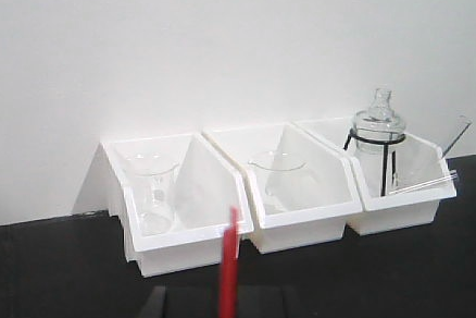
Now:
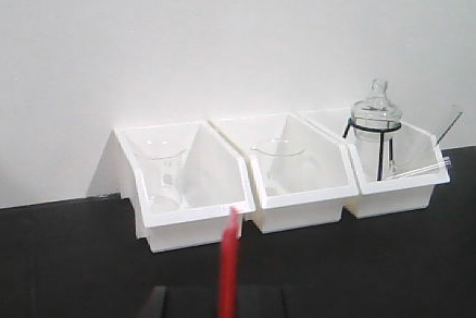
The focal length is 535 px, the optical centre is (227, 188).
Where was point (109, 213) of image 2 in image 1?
[96, 233]
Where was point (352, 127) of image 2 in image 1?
[354, 139]
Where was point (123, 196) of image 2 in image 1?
[111, 214]
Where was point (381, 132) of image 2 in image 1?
[385, 144]
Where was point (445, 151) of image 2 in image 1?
[448, 162]
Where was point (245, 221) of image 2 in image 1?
[242, 240]
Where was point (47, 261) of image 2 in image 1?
[28, 289]
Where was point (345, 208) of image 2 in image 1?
[347, 225]
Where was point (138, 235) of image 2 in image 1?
[128, 258]
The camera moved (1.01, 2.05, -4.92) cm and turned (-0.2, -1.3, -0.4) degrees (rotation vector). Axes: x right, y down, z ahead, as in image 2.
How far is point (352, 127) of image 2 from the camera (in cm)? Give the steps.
In image 1: (354, 139)
Lens distortion: small
Corrected for the turn = (354, 139) rotated by (0.2, 1.3, 0.4) degrees = (367, 138)
Disparity in x = 367 - 352 = 15 px
Pixels from centre = 367 - 227 = 140 px
Depth = (focal length * move right - pixels from centre * move ahead) / disparity = (535 * 1.01 - 140 * (-4.92)) / 15 = (540.35 - (-688.8)) / 15 = 1229.15 / 15 = 81.9 cm
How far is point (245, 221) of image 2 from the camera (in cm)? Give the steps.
In image 1: (242, 240)
Lens distortion: small
Corrected for the turn = (242, 240) rotated by (0.2, 1.3, 0.4) degrees = (254, 238)
Disparity in y = 238 - 221 = 17 px
Pixels from centre = 238 - 188 = 50 px
Depth = (focal length * move down - pixels from centre * move ahead) / disparity = (535 * 2.05 - 50 * (-4.92)) / 17 = (1096.75 - (-246)) / 17 = 1342.75 / 17 = 79.0 cm
